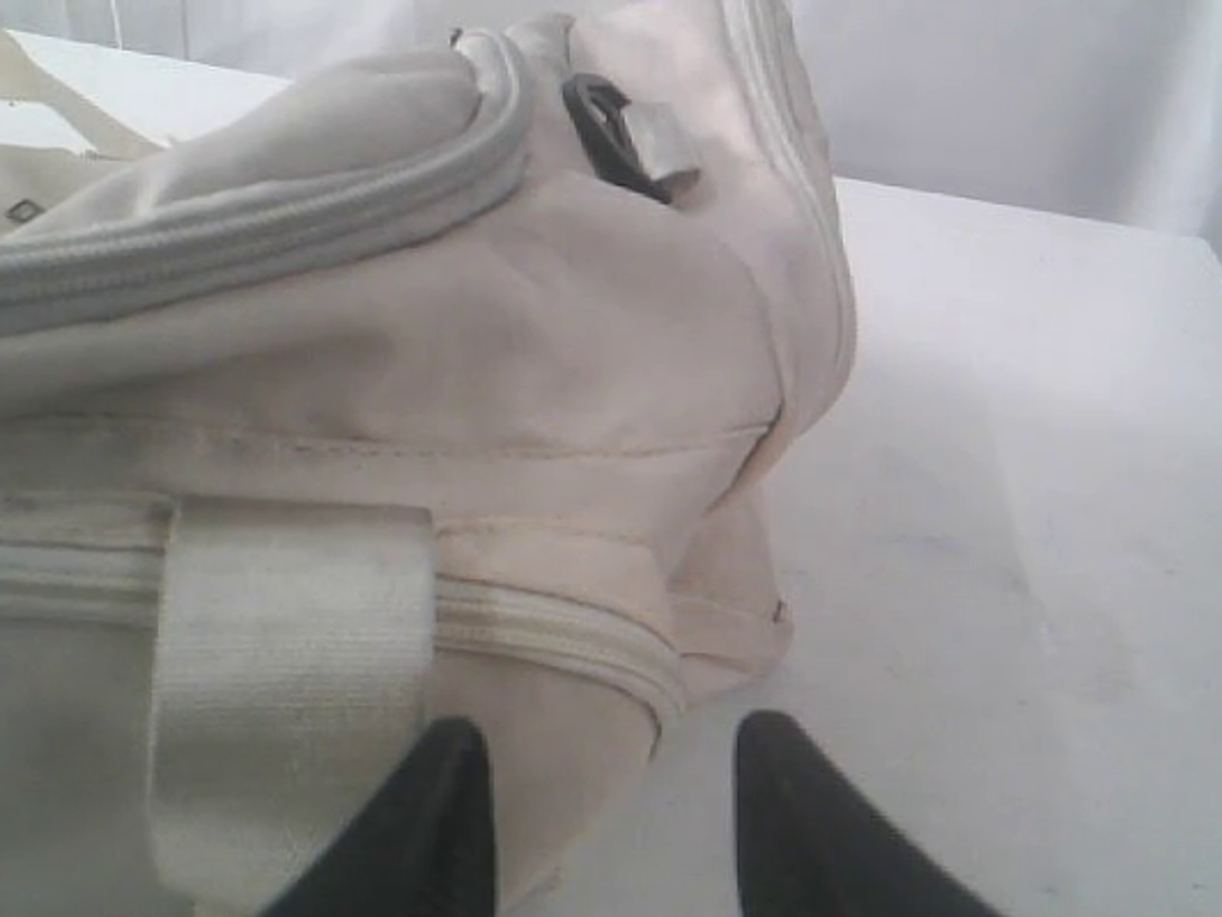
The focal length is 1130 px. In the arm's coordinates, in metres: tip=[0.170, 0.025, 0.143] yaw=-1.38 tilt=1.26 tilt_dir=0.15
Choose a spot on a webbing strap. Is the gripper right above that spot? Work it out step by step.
Webbing strap: pixel (285, 667)
Where the gripper would land: below the picture
Gap right in the picture ≈ -0.044 m
Gap up in the picture ≈ 0.047 m
Picture right, in the arm's axes = (cos(yaw), sin(yaw)) = (cos(-1.38), sin(-1.38)) = (0.190, -0.982)
Picture up, in the arm's axes = (-sin(yaw), cos(yaw)) = (0.982, 0.190)
Move = gap right × picture right + gap up × picture up = -0.044 × (0.190, -0.982) + 0.047 × (0.982, 0.190) = (0.038, 0.052) m
Target = tip + move = (0.170, 0.025) + (0.038, 0.052) = (0.208, 0.077) m
Length of the move = √(0.038² + 0.052²) = 0.064 m
Lined up (within 0.02 m)? 0.064 ≥ 0.02, so no
